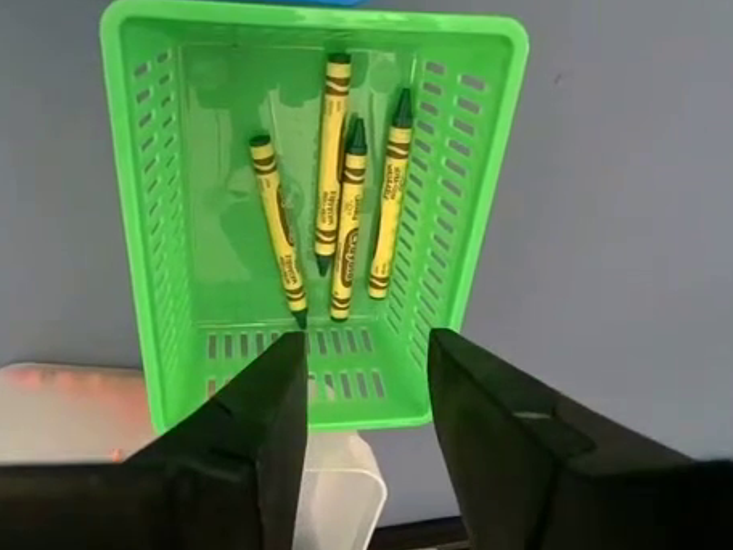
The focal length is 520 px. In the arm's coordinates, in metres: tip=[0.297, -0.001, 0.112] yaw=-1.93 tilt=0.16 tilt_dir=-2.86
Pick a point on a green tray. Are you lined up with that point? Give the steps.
Green tray: pixel (311, 211)
Spot straight below the gripper: (313, 187)
Error right in the image ≈ -0.001 m
Error up in the image ≈ -0.012 m
Image right, in the arm's axes = (cos(yaw), sin(yaw)) = (cos(-1.93), sin(-1.93)) = (-0.352, -0.936)
Image up, in the arm's axes = (-sin(yaw), cos(yaw)) = (0.936, -0.352)
Move = error right × image right + error up × image up = -0.001 × (-0.352, -0.936) + (-0.012) × (0.936, -0.352) = (-0.011, 0.005) m
New position = tip + move = (0.297, -0.001) + (-0.011, 0.005) = (0.286, 0.004) m
Distance to move = √((-0.011)² + 0.005²) = 0.012 m
Lined up (within 0.02 m)? 0.012 < 0.02, so yes
